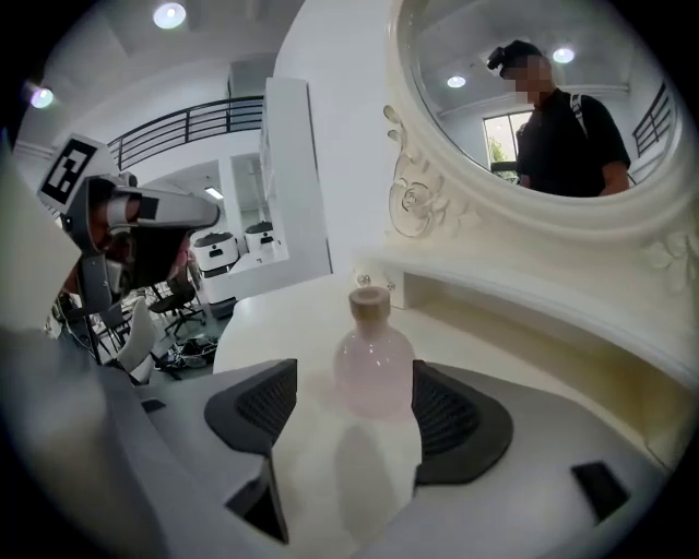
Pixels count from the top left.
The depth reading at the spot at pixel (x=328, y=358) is 7.9 inches.
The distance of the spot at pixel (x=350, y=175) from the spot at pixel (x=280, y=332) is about 22.3 inches.
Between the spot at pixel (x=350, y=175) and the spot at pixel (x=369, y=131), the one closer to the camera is the spot at pixel (x=369, y=131).
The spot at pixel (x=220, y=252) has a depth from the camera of 64.8 inches.
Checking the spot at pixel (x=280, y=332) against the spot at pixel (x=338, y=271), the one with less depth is the spot at pixel (x=280, y=332).
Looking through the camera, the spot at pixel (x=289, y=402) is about 3.0 inches away.
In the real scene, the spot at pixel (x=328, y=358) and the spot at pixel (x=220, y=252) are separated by 84.6 inches, point to point.
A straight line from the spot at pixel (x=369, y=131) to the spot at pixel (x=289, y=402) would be 23.0 inches long.
